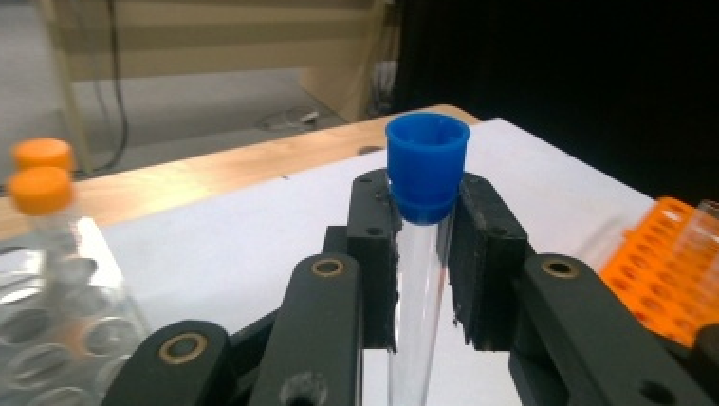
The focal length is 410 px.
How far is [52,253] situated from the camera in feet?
0.693

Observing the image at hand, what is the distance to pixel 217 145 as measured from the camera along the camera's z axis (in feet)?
5.700

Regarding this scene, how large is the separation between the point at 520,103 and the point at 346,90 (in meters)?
0.962

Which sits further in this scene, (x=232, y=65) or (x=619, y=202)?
(x=232, y=65)

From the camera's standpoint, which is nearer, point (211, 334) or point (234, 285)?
point (211, 334)

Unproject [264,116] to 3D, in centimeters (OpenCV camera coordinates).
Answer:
(-45.8, -42.0, 201.4)

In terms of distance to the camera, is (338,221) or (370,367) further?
(338,221)

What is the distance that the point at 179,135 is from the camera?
5.771 ft

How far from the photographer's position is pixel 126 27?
1.278 meters

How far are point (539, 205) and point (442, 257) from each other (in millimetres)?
405

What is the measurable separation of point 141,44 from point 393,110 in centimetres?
89.5

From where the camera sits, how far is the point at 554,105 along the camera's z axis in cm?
119.1

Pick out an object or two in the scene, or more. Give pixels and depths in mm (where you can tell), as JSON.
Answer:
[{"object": "clear rack", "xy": [38, 321]}, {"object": "tube", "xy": [416, 285], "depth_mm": 101}]

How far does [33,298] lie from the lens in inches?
7.46

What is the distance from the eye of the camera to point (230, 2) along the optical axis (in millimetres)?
1415

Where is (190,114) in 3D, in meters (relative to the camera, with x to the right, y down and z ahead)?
(-0.775, -0.407, 1.918)

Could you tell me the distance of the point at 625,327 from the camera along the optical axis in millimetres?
57

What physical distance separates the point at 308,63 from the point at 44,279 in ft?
5.431
